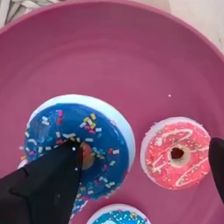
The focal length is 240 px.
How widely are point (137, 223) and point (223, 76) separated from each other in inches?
4.37

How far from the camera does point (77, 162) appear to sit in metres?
0.098

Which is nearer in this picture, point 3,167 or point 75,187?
point 75,187

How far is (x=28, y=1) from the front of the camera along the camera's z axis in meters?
0.163

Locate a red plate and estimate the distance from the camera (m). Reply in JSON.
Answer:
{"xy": [108, 48], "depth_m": 0.156}

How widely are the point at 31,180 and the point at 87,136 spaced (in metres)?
0.032

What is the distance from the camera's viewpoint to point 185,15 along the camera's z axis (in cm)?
17.0

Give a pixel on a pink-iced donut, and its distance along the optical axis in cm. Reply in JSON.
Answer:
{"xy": [176, 154], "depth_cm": 15.7}

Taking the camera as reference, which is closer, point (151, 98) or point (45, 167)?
point (45, 167)

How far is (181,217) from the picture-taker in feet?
0.569

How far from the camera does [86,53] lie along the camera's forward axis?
156mm

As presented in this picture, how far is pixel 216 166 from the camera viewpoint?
0.320ft

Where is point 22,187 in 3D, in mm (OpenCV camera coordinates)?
(-24, 20, 66)

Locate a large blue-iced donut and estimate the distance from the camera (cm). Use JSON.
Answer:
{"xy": [97, 141], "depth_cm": 9.8}

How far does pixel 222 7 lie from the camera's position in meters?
0.170

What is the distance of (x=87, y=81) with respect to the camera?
0.162 meters

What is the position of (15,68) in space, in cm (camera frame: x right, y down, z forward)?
(-5.9, -2.7, 15.1)

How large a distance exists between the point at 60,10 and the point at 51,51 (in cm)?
2.5

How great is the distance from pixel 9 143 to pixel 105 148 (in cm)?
9.2
